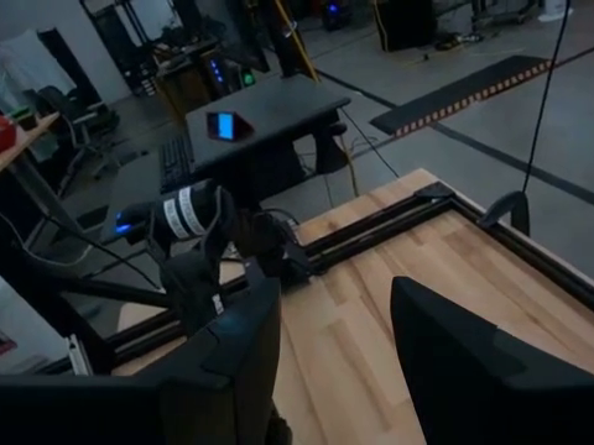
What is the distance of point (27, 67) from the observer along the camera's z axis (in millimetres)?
4492

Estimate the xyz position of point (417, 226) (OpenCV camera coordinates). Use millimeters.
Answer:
(237, 9, 789)

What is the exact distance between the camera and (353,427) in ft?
1.670

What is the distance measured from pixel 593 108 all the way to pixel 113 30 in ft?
16.088

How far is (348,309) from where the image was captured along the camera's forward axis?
0.676 meters

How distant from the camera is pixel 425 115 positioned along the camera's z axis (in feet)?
10.587

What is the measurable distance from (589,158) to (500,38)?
8.411 feet

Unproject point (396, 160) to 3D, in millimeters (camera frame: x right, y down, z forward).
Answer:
(697, -437, 2814)

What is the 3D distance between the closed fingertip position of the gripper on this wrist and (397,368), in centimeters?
50.0

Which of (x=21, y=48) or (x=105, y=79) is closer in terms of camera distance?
(x=21, y=48)

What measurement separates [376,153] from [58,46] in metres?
4.244

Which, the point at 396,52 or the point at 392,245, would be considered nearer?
the point at 392,245

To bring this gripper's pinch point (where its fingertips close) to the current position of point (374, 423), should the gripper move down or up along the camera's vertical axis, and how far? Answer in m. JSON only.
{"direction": "down", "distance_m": 0.235}

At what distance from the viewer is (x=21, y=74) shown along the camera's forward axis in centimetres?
443.2

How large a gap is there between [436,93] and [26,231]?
3707 mm

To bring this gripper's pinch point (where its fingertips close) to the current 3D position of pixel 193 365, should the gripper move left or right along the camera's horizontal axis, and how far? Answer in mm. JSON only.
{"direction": "left", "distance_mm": 26}

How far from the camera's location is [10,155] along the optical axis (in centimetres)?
230.8

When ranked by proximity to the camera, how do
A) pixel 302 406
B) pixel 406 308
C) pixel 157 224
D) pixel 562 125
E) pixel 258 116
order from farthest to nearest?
pixel 562 125, pixel 258 116, pixel 302 406, pixel 157 224, pixel 406 308

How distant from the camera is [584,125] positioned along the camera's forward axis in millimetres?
2370

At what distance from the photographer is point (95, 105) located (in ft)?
15.502

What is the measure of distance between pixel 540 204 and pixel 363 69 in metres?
3.331

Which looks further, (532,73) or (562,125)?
(532,73)

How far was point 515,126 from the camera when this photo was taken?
8.645 ft

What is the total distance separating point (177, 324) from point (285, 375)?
26.3 cm

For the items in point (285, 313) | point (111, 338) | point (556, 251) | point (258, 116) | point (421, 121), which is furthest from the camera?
point (421, 121)

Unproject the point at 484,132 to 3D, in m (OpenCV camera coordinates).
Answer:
(1.272, -0.608, 2.713)

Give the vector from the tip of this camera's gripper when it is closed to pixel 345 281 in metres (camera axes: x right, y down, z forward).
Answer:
(0.078, 0.088, 0.624)
